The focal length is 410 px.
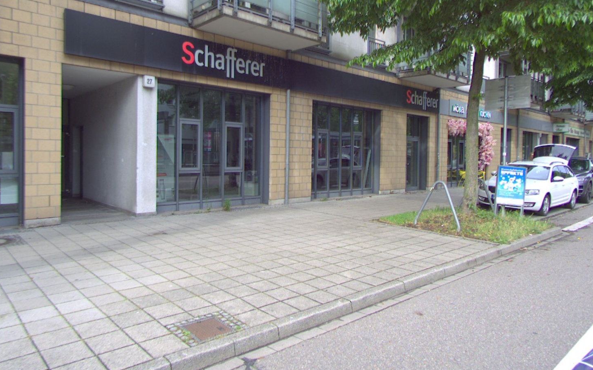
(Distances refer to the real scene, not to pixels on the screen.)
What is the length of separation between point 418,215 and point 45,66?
26.1 feet

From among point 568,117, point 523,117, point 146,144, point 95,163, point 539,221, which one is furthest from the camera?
point 568,117

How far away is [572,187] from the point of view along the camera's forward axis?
1338 centimetres

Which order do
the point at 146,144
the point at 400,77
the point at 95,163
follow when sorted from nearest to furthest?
1. the point at 146,144
2. the point at 95,163
3. the point at 400,77

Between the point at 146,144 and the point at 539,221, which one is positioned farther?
the point at 539,221

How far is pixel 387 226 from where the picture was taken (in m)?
8.40

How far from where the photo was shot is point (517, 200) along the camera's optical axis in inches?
393

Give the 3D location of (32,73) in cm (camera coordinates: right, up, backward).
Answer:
(-478, 193, -690)

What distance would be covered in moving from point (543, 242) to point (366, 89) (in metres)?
7.29

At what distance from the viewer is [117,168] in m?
9.34

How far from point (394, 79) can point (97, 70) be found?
1056 cm

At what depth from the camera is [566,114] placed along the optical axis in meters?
28.8

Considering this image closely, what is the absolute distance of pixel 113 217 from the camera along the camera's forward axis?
8.27 metres

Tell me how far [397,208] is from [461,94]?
10.2m

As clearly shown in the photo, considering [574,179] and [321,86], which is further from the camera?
[574,179]

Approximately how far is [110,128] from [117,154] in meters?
0.79

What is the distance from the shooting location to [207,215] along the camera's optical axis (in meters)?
9.16

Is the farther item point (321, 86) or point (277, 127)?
point (321, 86)

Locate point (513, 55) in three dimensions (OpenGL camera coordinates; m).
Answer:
(5.97, 3.46, -11.52)

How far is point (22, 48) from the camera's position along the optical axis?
6.76 m

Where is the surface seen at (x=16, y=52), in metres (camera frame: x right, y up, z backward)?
(-4.93, 2.25, -6.68)

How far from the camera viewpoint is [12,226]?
708cm

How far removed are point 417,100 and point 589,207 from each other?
21.3 ft
